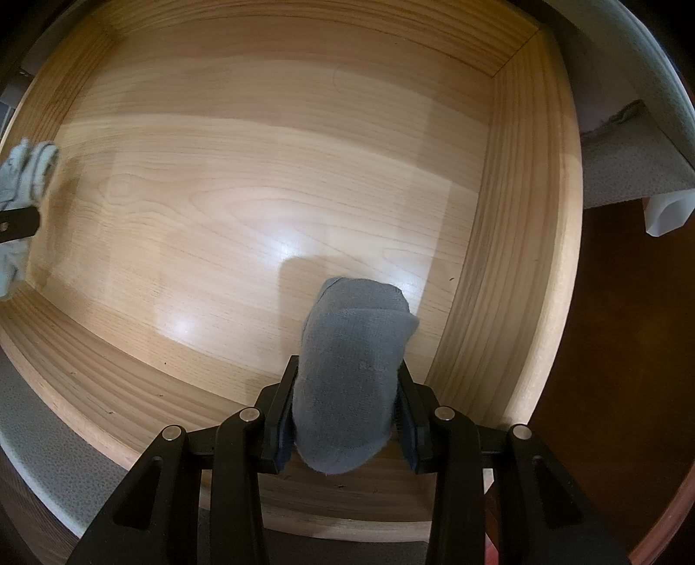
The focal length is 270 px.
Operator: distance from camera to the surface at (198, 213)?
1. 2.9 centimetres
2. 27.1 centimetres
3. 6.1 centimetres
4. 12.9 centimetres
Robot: 4
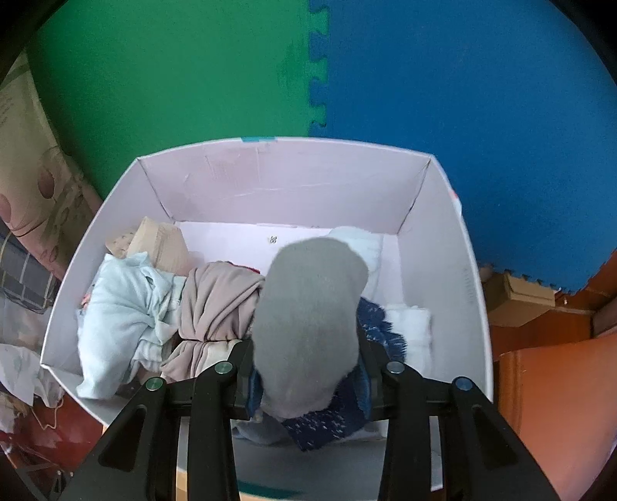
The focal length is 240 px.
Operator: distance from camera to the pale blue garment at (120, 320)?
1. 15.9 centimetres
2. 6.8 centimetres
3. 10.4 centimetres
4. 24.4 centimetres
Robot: 3
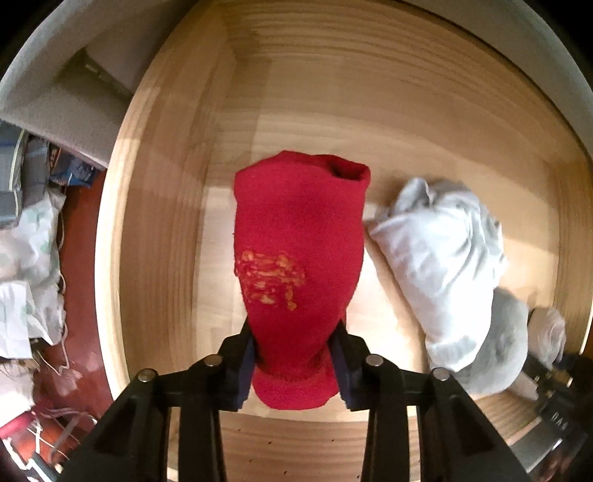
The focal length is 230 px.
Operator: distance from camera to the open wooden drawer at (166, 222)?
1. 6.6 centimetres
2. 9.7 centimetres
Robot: 2
